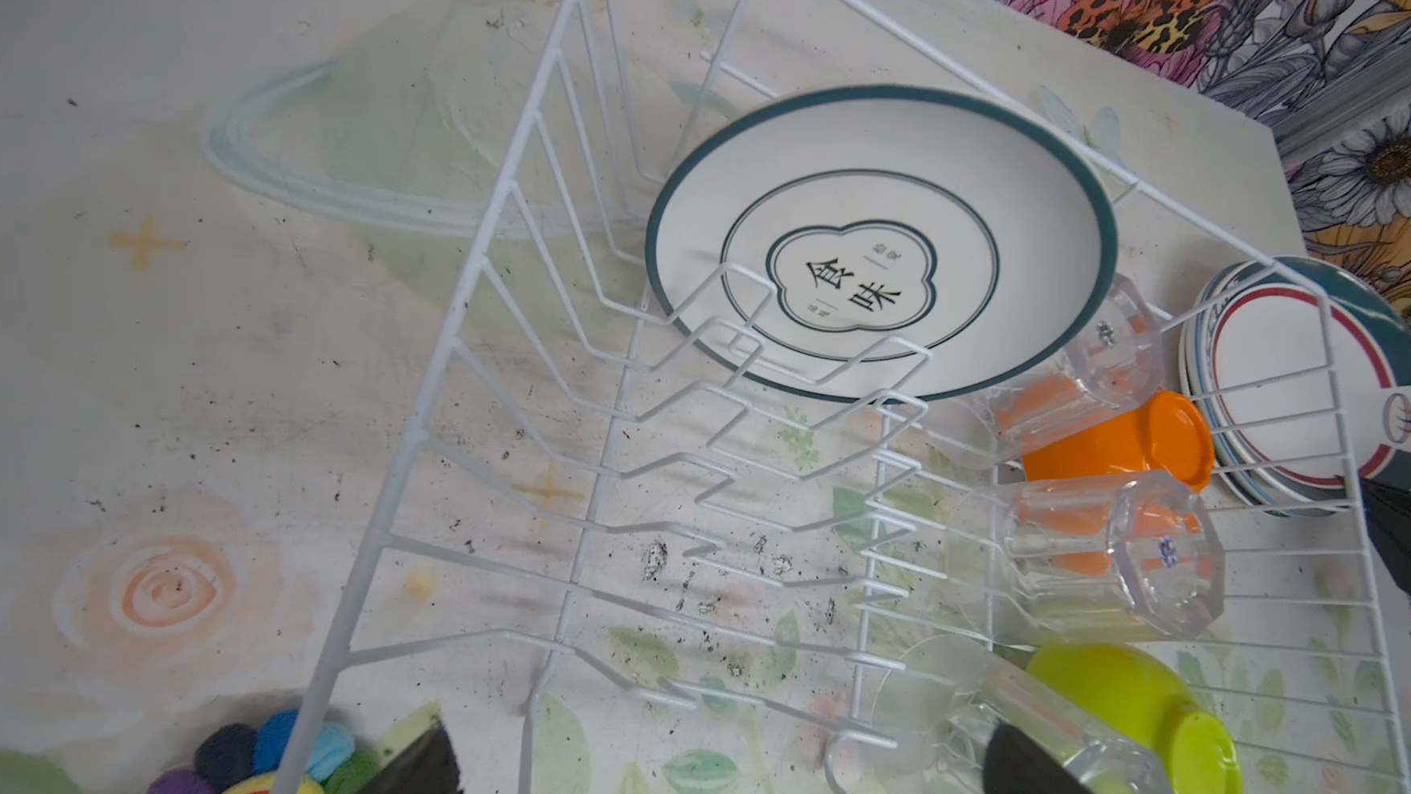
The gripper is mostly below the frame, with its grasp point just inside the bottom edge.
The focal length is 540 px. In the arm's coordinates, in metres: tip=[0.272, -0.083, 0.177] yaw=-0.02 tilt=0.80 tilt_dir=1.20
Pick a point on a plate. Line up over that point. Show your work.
Plate: at (921, 217)
Where the gripper would land: (594, 676)
Gap right in the image ≈ 0.094 m
Gap up in the image ≈ 0.155 m
Image right, in the arm's axes = (cos(yaw), sin(yaw)) = (cos(-0.02), sin(-0.02)) = (1.000, -0.020)
Image up, in the arm's axes = (-sin(yaw), cos(yaw)) = (0.020, 1.000)
Move = gap right · image right + gap up · image up = 0.094 · (1.000, -0.020) + 0.155 · (0.020, 1.000) = (0.097, 0.153) m
New position = tip + move = (0.272, -0.083) + (0.097, 0.153) = (0.369, 0.070) m
Length of the move = √(0.097² + 0.153²) = 0.181 m
Already lined up (within 0.02 m)? 0.181 ≥ 0.02, so no
